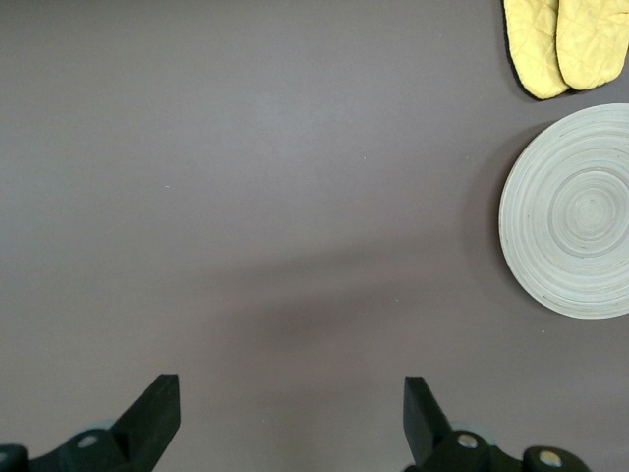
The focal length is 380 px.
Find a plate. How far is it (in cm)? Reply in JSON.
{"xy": [564, 202], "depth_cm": 53.9}
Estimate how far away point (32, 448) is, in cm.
58.9
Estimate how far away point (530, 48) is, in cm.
50.1
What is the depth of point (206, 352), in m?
0.570
